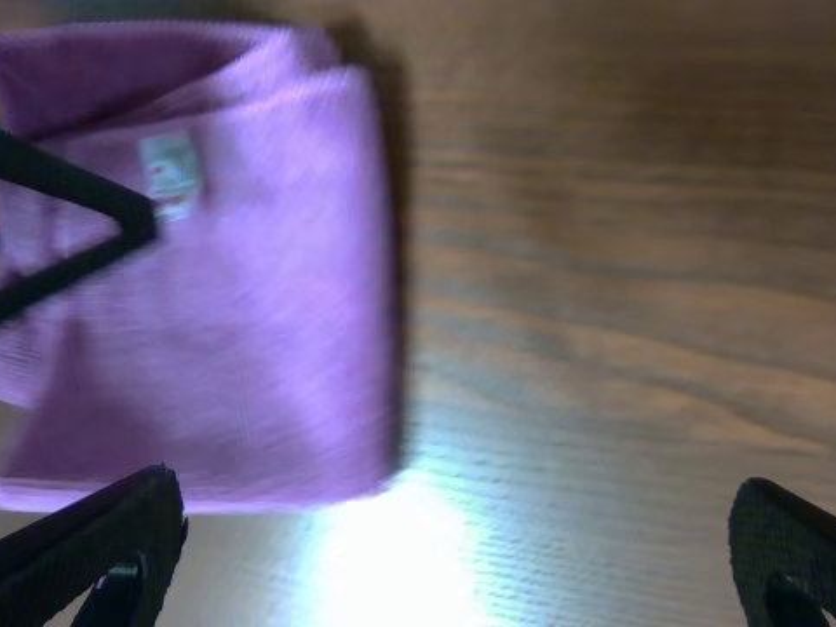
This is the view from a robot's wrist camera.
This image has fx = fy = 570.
[request] What is the projected distance from the fingertips to the cloth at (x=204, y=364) along the approach direction? (in centimeters)
[reply] Approximately 12.1 centimeters.
[request] Say whether the arm needs to shift left or right to align with the cloth.
[reply] Left.
